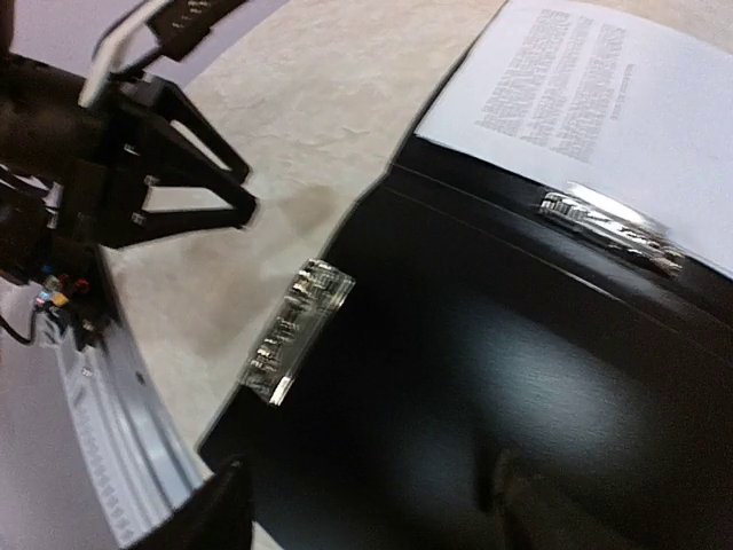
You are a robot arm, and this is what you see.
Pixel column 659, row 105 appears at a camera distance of 220 millimeters.
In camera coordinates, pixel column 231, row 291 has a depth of 285 millimeters.
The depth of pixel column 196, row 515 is 62 millimeters.
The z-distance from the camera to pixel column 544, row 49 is 275 millimeters.
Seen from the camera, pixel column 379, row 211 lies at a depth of 264 millimeters.
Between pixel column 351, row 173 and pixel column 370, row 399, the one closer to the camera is pixel column 370, row 399.
